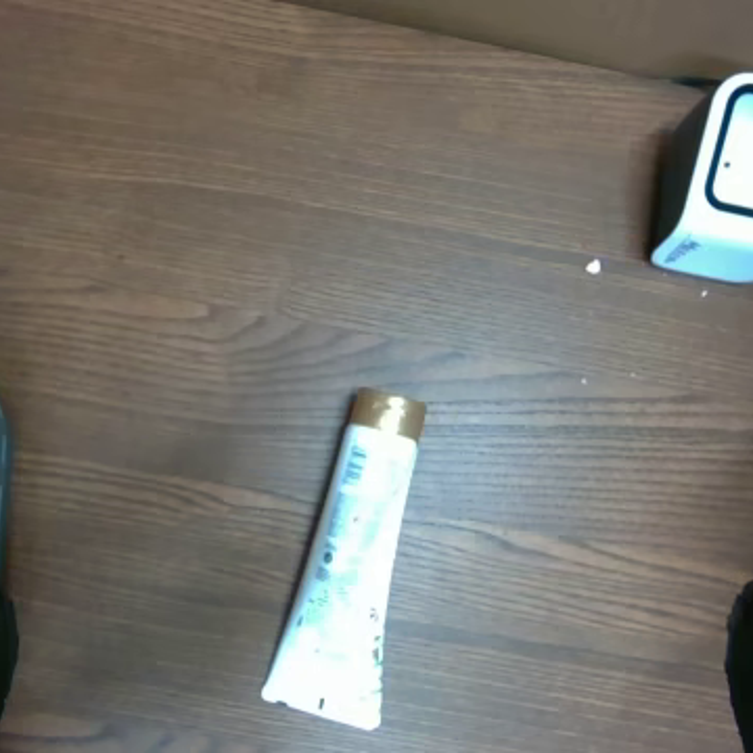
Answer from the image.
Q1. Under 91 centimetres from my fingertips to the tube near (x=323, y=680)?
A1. yes

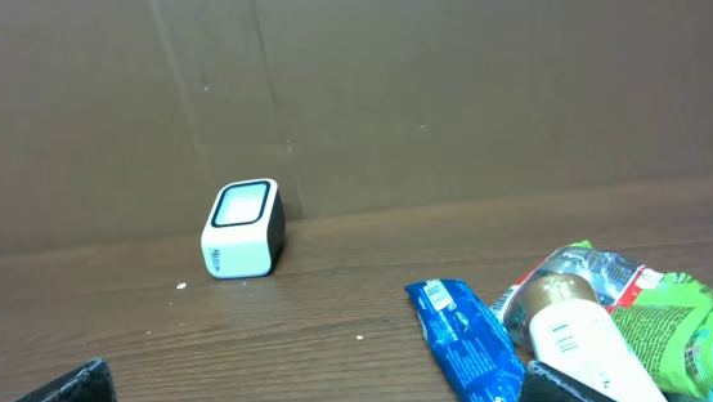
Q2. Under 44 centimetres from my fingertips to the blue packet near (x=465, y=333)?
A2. yes

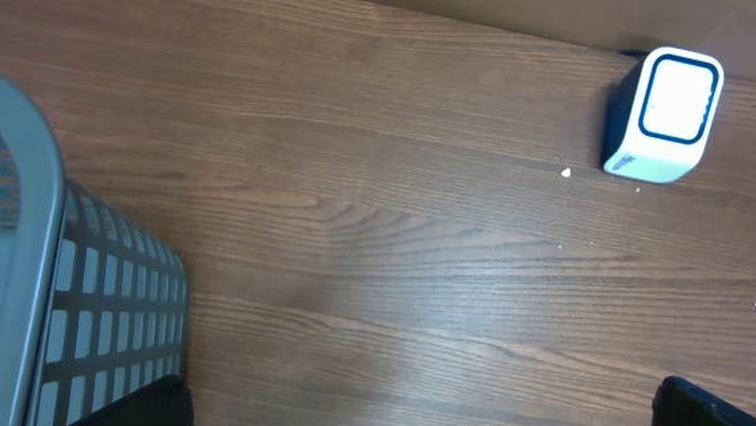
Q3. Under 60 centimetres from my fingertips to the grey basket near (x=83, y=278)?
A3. yes

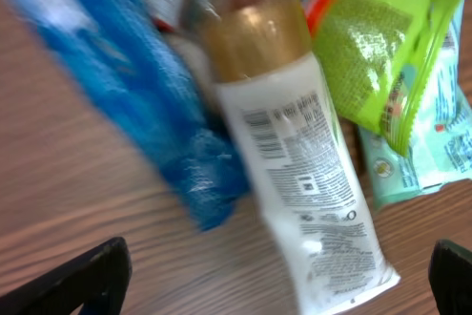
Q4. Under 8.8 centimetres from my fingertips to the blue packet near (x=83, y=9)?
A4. no

